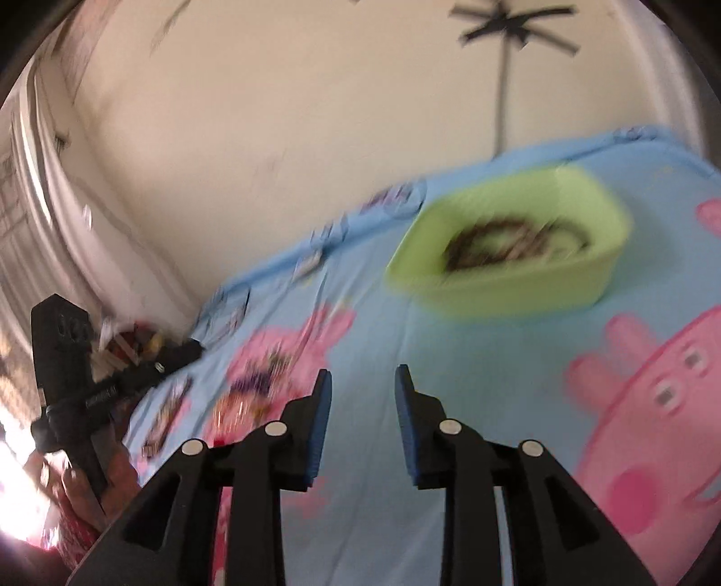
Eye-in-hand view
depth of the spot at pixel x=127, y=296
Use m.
It's about 0.657 m away.
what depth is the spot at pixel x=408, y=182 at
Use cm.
Estimated at 41.9 cm.
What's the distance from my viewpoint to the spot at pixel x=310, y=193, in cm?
About 48.4 cm from the camera.
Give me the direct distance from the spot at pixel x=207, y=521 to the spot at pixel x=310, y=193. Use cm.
~51.8 cm
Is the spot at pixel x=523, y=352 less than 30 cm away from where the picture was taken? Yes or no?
Yes
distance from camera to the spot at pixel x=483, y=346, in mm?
Maybe 171 mm.
